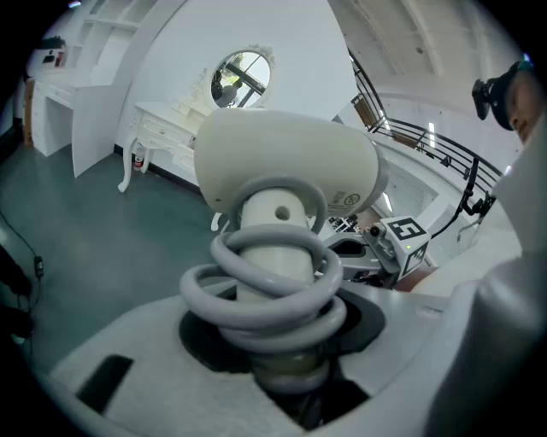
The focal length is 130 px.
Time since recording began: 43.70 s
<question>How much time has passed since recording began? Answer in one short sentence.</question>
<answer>43.70 s have passed since recording began.</answer>
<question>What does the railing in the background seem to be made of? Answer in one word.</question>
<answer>Metal</answer>
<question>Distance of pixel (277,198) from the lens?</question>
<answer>The estimated depth of pixel (277,198) from the camera is 89 mm.</answer>
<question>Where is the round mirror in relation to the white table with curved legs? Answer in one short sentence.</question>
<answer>The round mirror is above the white table, against the wall.</answer>
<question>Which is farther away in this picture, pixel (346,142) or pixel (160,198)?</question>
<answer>As for pixel (346,142) and pixel (160,198), the farther away is pixel (160,198).</answer>
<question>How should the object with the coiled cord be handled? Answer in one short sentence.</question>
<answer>Hold it by its body and keep the coiled cord from snagging or being pulled tight.</answer>
